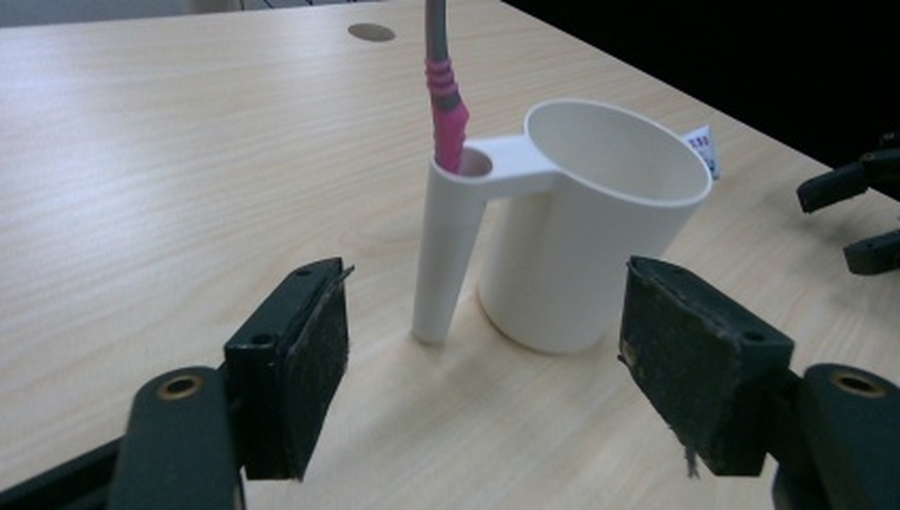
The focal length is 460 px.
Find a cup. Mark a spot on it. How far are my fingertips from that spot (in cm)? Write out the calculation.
Where the fingertips would meet: at (489, 285), depth ≈ 11.4 cm
Cup: at (591, 226), depth ≈ 16.6 cm
Ahead = object depth − fingertip depth = 16.6 − 11.4 = 5.2 cm
Right of the fingertips ≈ 4.1 cm
Down from the fingertips ≈ -1.8 cm
Straight-line distance = √(ahead² + right² + down²) = √(5.2² + 4.1² + (-1.8)²) = 6.9 cm
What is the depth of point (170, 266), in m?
0.220
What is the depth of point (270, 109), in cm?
33.9
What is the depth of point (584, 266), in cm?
18.1
